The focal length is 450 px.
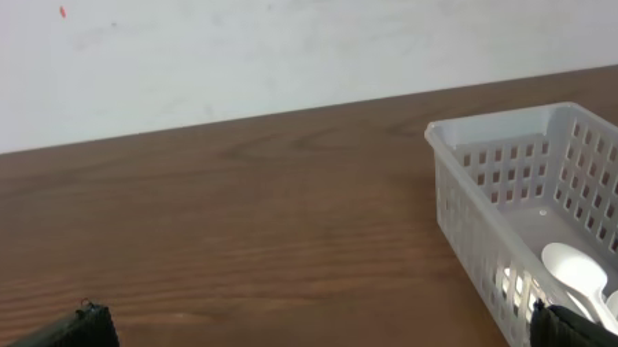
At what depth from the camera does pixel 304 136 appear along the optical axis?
21.42 inches

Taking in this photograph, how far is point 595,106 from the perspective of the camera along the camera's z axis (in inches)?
21.10

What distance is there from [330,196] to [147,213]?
0.180 meters

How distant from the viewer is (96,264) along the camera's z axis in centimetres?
38.3

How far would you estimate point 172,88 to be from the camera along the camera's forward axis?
57.3 centimetres

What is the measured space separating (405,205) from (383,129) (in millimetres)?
153

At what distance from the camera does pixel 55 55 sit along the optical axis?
21.14 inches

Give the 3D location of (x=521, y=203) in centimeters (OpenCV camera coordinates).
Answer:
(18.1, 2.6, 37.6)

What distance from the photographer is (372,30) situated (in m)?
0.559

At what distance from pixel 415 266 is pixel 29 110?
0.515 m

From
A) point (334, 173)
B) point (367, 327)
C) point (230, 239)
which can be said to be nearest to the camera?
point (367, 327)

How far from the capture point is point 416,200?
1.353 feet

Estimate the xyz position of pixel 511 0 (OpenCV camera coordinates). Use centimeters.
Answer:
(25.9, -22.1, 56.0)

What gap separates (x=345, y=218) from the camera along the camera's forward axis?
0.399 metres

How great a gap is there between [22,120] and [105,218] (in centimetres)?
24.3

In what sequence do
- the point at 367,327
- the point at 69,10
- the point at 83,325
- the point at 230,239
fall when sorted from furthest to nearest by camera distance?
the point at 69,10
the point at 230,239
the point at 367,327
the point at 83,325

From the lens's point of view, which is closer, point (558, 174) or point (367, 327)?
point (367, 327)

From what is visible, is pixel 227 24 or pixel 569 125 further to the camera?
pixel 227 24

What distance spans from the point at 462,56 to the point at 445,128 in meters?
0.298

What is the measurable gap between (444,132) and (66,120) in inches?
19.00

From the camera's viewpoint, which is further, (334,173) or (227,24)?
(227,24)

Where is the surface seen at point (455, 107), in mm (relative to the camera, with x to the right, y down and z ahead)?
(187, -84, 566)

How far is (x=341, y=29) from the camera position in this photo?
55.5cm
